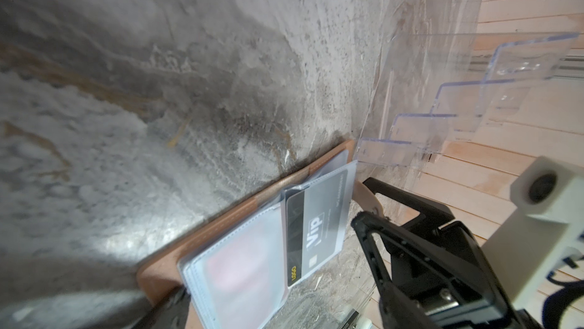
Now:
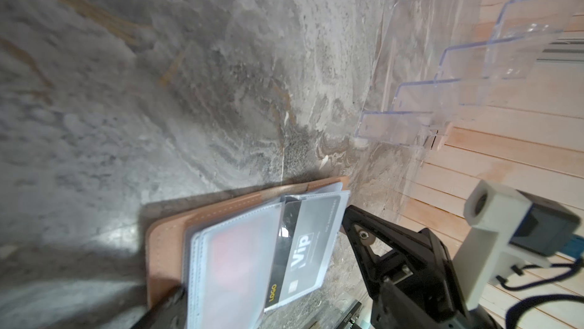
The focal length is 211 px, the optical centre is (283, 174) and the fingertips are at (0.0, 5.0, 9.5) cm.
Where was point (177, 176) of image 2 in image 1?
[182, 224]
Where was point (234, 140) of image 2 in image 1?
[236, 183]
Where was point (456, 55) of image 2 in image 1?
[451, 90]
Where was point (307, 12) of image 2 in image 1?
[308, 59]
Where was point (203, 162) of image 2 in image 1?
[207, 207]
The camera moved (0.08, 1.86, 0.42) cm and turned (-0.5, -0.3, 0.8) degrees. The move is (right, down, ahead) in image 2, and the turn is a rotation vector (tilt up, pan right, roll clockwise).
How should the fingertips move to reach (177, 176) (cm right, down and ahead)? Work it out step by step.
Match in image 1: (182, 224)
Lens distortion: small
Corrected for the turn = (182, 224) rotated by (0.5, 0.3, -0.8) degrees = (184, 223)
Parallax in y = 223 − 176 = 47 px
Pixels from centre = 223 − 174 = 49 px
Depth = (focal length × move down − pixels from centre × move ahead) ÷ parallax = (211 × 1.86 − 49 × 0.42) ÷ 47 = (392.46 − 20.58) ÷ 47 = 371.88 ÷ 47 = 7.9 cm
Right of the camera = (x − centre x) × depth ÷ focal length = (177 − 283) × 7.9 ÷ 211 = -4.0 cm
Down from the camera = (y − centre y) × depth ÷ focal length = (176 − 174) × 7.9 ÷ 211 = 0.1 cm
Offset = (right, down, depth) − fingertips = (-4.0, 0.1, 7.9) − (0.0, 5.0, 9.5) = (-4.0, -4.9, -1.6) cm
Is that point where the fingertips would close? no
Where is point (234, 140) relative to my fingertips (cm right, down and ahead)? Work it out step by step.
Match in image 1: (236, 183)
Lens distortion: small
Corrected for the turn = (236, 183) rotated by (0.5, 0.3, -0.8) degrees = (237, 182)
Parallax in y = 182 − 140 = 42 px
Pixels from centre = 182 − 174 = 8 px
Depth = (focal length × move down − pixels from centre × move ahead) ÷ parallax = (211 × 1.86 − 8 × 0.42) ÷ 42 = (392.46 − 3.36) ÷ 42 = 389.1 ÷ 42 = 9.3 cm
Right of the camera = (x − centre x) × depth ÷ focal length = (234 − 283) × 9.3 ÷ 211 = -2.2 cm
Down from the camera = (y − centre y) × depth ÷ focal length = (140 − 174) × 9.3 ÷ 211 = -1.5 cm
Offset = (right, down, depth) − fingertips = (-2.2, -1.5, 9.3) − (0.0, 5.0, 9.5) = (-2.2, -6.5, -0.2) cm
Is that point where the fingertips would close? no
